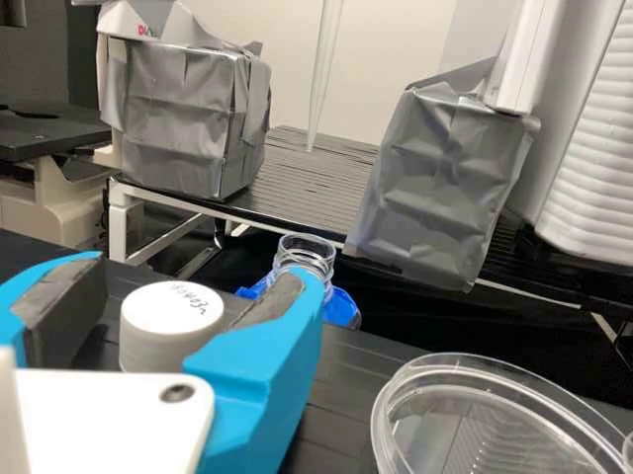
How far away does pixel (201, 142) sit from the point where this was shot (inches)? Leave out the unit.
13.1
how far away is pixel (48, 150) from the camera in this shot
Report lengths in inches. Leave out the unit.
18.6
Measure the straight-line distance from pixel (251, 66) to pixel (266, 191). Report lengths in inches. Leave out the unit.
4.4
